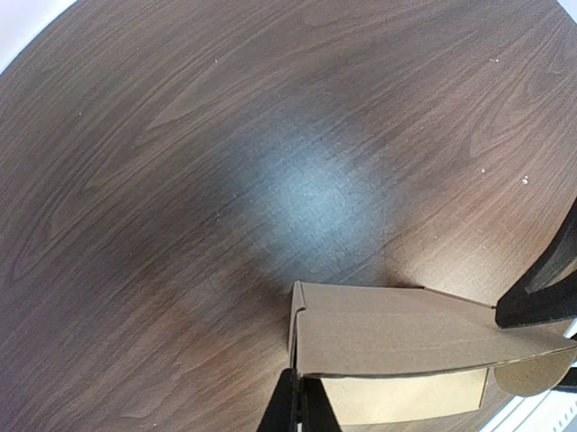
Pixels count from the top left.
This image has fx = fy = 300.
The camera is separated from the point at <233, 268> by 0.230 m.
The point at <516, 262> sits 0.243 m from the camera.
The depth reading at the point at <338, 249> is 0.235 m.
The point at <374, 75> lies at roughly 0.253 m from the camera.
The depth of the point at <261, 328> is 0.227 m.
